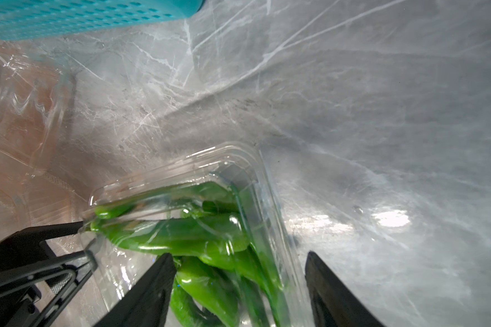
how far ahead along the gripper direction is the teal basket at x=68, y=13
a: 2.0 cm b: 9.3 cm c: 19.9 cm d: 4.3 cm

b: 9.3 cm

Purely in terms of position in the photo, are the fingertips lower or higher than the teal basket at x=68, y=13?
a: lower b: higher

a: lower

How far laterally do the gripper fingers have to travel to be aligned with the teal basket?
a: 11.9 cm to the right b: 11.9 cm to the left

b: 11.9 cm to the left

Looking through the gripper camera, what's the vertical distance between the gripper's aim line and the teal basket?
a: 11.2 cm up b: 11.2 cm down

a: 11.2 cm up

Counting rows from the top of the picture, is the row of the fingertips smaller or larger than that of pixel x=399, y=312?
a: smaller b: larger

a: smaller

